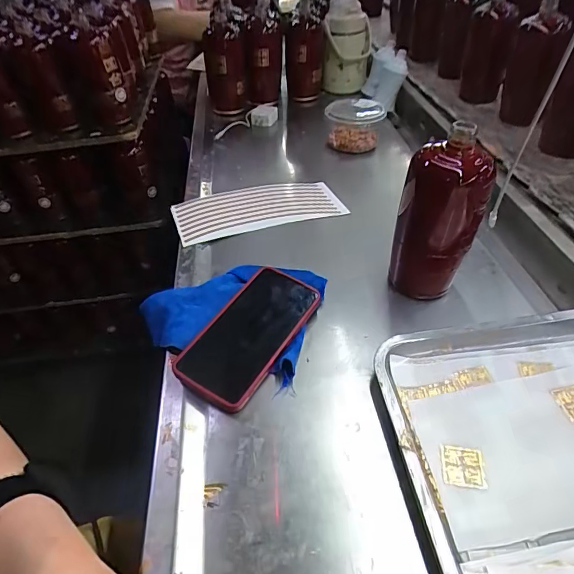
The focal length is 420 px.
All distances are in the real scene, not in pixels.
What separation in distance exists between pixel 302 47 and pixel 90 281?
2.567ft

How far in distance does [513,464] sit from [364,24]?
1.076 m

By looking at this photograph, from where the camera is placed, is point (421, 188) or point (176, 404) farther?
point (421, 188)

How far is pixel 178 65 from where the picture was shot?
1.407 metres

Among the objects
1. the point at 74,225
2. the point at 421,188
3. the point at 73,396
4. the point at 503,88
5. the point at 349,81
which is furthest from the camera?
the point at 73,396

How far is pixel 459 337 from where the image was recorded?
0.423 metres

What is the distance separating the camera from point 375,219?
0.895m

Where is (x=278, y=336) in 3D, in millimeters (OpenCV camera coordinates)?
(-8, 52, 432)

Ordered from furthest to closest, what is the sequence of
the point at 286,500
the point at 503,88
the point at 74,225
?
the point at 74,225, the point at 503,88, the point at 286,500

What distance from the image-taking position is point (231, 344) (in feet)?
1.387

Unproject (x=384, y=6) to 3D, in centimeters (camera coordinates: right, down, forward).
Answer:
(38.9, -112.2, 166.8)

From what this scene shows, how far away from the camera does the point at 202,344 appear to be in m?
0.421

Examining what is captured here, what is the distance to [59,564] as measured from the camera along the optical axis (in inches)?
7.48

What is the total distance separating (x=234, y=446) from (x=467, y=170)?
336mm

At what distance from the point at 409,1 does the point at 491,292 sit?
1021 mm

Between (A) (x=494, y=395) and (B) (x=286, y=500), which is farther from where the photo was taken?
(A) (x=494, y=395)

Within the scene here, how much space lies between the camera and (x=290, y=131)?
2.852 ft

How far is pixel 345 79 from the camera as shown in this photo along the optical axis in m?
1.050

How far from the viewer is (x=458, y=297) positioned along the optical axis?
1.627 feet

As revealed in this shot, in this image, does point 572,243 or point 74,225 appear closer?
point 572,243

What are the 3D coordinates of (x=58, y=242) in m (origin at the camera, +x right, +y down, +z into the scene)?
(-0.554, -0.107, 1.012)

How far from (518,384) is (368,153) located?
0.552 meters

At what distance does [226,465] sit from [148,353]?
921 mm
